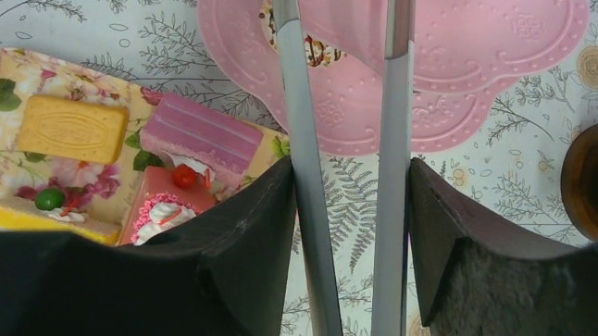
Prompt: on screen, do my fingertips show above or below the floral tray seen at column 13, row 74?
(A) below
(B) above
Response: (A) below

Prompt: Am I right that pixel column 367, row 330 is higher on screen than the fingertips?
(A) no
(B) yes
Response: (A) no

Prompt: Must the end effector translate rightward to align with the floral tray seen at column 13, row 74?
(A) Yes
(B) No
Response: (B) No

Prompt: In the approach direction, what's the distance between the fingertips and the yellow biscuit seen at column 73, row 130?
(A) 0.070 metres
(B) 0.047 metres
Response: (A) 0.070 metres

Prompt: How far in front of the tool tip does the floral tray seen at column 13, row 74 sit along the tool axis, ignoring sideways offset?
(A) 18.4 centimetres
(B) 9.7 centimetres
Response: (B) 9.7 centimetres

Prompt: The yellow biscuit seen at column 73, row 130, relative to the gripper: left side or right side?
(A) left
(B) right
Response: (A) left

